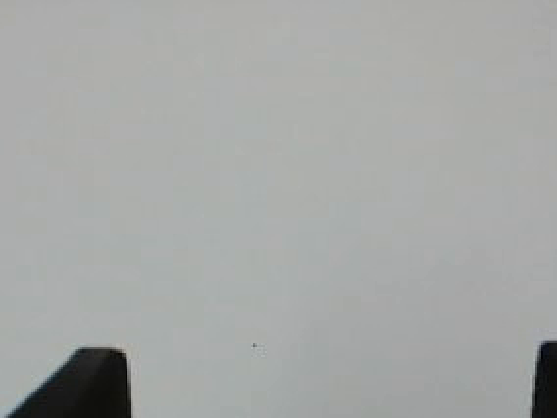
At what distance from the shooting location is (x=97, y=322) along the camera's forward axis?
0.440 metres

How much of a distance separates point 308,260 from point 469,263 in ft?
0.248

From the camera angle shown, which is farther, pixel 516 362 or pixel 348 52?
pixel 348 52

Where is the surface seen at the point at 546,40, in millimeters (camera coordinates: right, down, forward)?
(153, -96, 543)

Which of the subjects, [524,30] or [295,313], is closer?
[295,313]

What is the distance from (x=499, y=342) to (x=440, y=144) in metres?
0.118

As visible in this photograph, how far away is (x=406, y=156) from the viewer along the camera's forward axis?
494 millimetres

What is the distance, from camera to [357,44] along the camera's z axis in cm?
54.6

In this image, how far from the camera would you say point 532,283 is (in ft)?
1.457

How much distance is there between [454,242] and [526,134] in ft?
0.271

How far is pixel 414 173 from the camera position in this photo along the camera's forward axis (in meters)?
0.486

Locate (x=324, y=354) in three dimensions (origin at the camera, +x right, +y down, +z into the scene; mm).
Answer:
(20, 63, 426)

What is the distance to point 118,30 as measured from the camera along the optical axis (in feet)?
1.832

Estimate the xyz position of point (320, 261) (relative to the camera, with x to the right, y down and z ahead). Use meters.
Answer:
(0.020, 0.025, 0.455)

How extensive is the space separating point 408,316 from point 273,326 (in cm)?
6.1

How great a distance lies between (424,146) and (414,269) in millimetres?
77

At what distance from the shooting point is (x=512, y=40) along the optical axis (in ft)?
1.786

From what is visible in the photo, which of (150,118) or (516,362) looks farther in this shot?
(150,118)

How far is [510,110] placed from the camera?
511mm

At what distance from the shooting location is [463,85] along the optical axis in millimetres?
524

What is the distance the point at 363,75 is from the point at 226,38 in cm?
8.4
